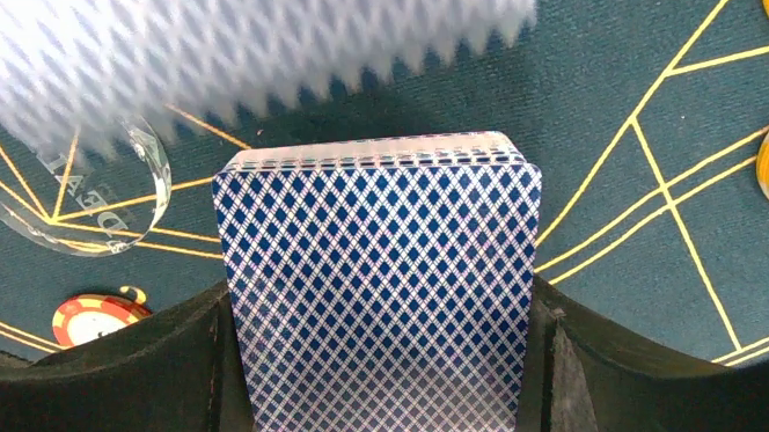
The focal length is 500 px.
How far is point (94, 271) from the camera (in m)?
0.188
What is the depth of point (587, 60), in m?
0.138
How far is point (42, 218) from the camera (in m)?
0.171
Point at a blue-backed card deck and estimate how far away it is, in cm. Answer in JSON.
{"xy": [376, 228], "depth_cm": 9.8}
